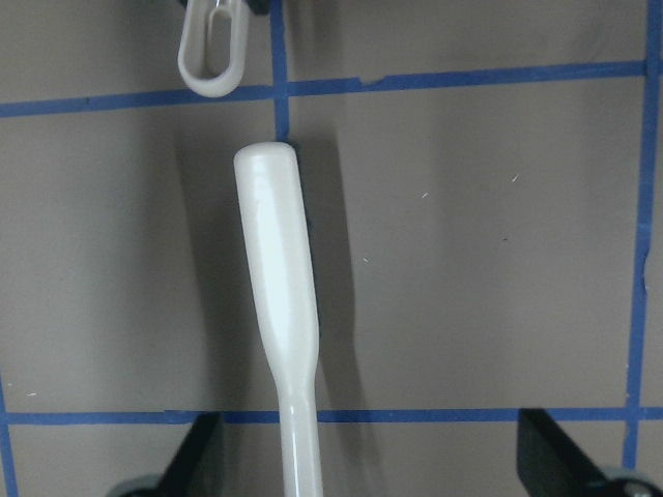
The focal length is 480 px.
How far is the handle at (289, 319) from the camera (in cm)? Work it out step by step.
Actual size ≈ 3.5 cm
Opposite edges: (259, 324), (316, 316)
Apparent size = √((316 - 259)² + (324 - 316)²) = 58 px
Distance = focal length × actual size / apparent size = 480 × 3.5 / 58 = 29.0 cm
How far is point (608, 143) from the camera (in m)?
0.319
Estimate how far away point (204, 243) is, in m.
0.350
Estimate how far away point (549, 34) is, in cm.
31.2
